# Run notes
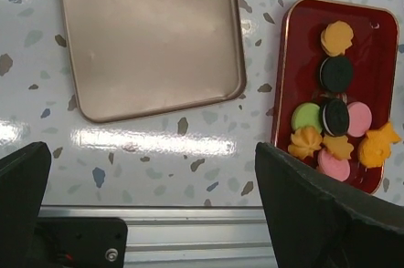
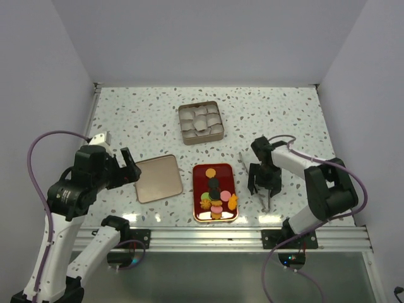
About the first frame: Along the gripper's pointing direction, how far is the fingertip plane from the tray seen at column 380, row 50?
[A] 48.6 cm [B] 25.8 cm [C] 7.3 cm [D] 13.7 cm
B
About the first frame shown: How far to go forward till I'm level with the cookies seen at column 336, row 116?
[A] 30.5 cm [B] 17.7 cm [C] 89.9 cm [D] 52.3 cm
B
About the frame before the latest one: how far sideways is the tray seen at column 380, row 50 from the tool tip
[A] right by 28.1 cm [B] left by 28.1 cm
A
